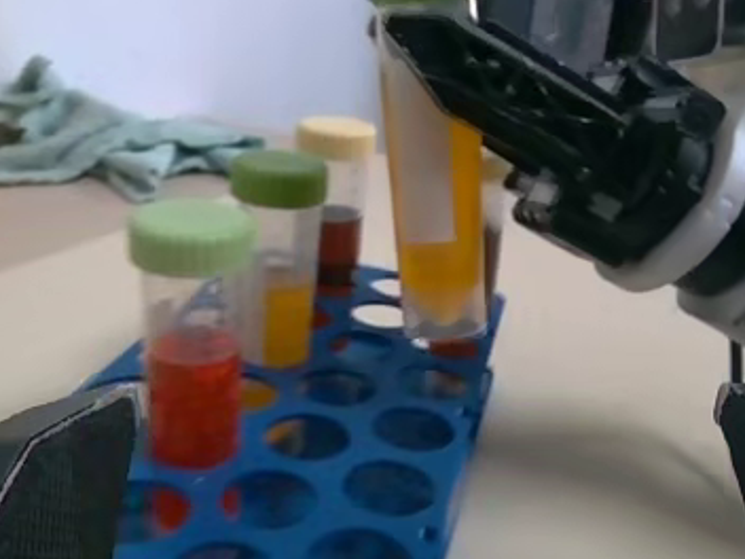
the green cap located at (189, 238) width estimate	3.3 centimetres.
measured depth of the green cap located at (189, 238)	21.6 centimetres.
